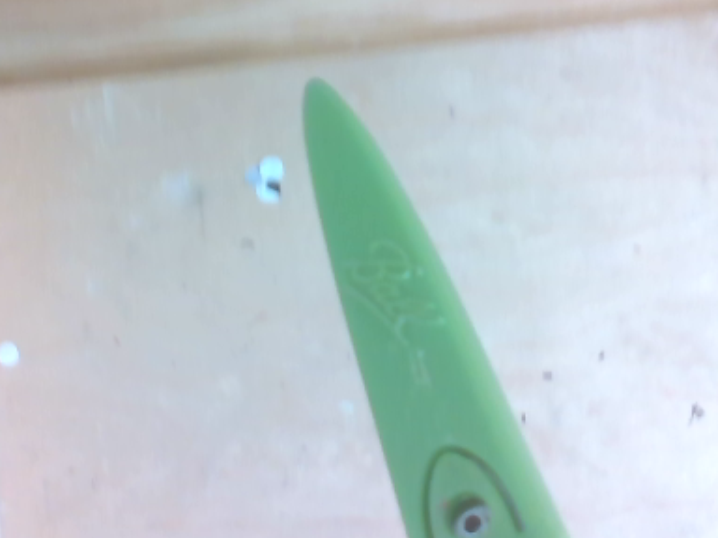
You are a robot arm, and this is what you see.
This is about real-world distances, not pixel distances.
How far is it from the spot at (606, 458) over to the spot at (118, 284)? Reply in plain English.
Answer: The direct distance between the spot at (606, 458) and the spot at (118, 284) works out to 19.2 cm.
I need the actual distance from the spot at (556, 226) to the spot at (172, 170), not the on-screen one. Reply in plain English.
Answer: The segment joining the spot at (556, 226) and the spot at (172, 170) has a length of 14.4 cm.
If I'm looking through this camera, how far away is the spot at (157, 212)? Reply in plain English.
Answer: The camera is separated from the spot at (157, 212) by 41.8 cm.
